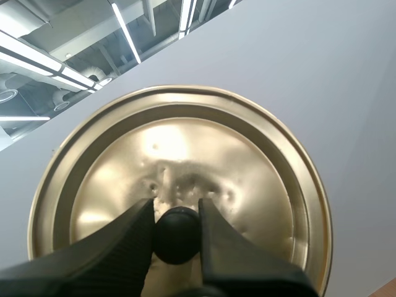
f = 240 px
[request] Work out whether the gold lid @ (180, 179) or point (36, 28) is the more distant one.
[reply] point (36, 28)
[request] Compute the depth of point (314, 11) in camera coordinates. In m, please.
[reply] 0.555 meters
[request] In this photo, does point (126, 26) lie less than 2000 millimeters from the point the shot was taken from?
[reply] nope
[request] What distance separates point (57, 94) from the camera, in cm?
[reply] 254.7 centimeters
